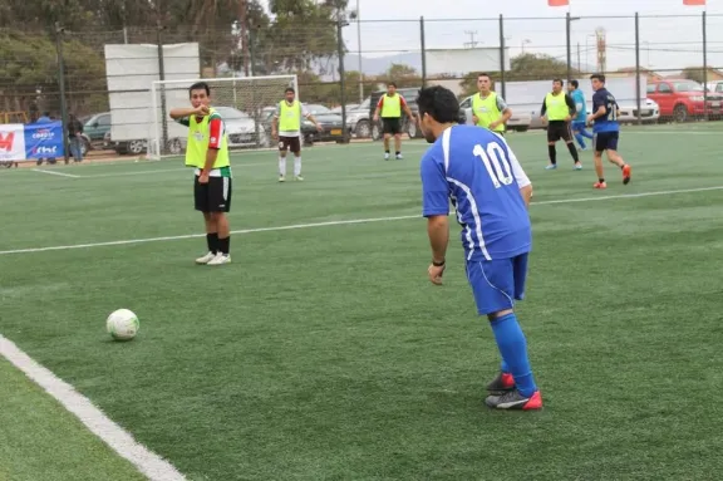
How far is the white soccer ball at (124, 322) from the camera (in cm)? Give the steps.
Edges: (105, 324), (139, 324)
Actual size ~ 23.5 cm
Apparent size = 139 - 105 = 34 px
Focal length ~ 1030 px
Distance from the camera = focal length * actual size / apparent size = 1030 * 23.5 / 34 = 711.9 cm
